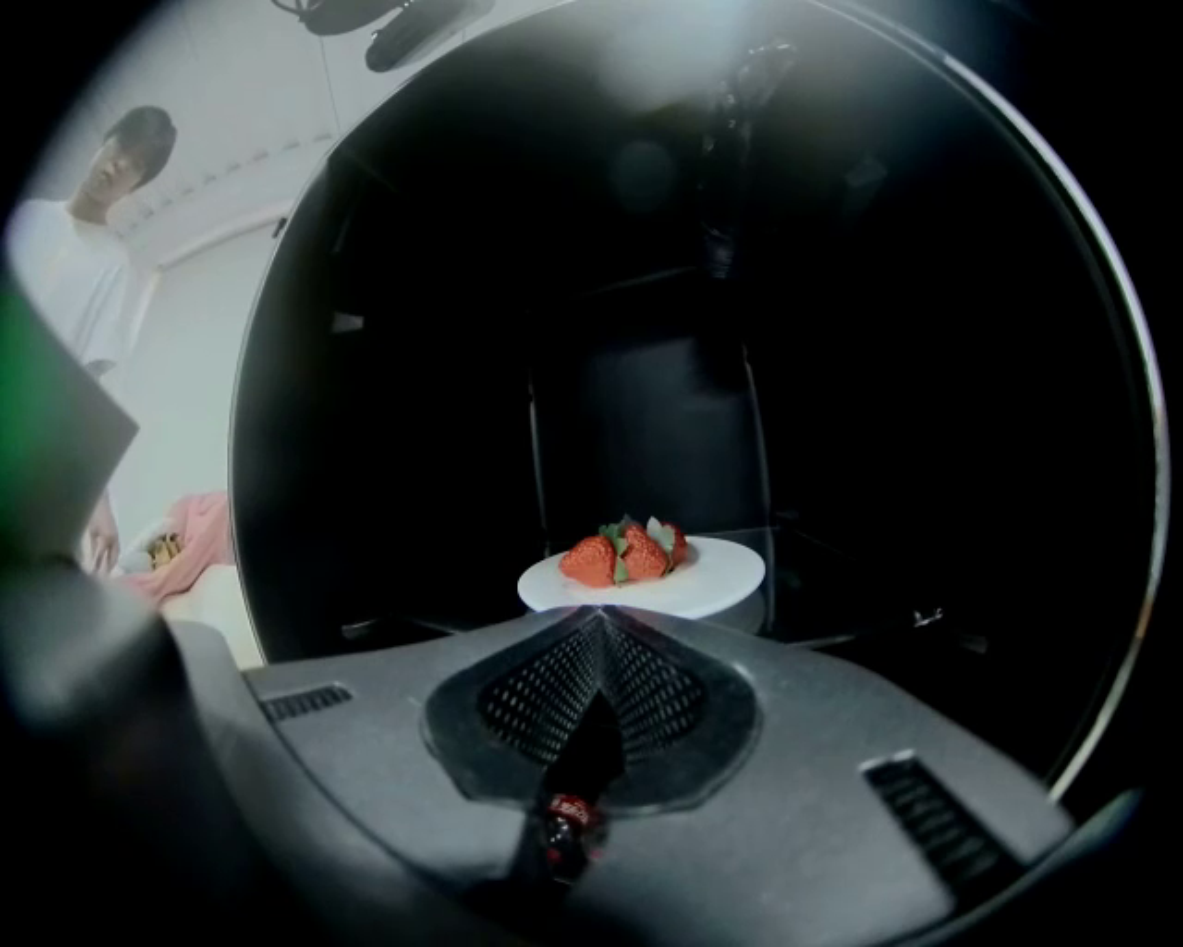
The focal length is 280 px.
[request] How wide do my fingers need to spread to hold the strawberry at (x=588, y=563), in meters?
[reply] About 0.028 meters across.
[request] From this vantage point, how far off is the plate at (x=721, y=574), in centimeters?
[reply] Roughly 15.3 centimeters.
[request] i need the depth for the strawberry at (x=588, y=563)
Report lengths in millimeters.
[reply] Approximately 161 millimeters.
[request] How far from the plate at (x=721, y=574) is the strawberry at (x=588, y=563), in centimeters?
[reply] Just about 8.0 centimeters.
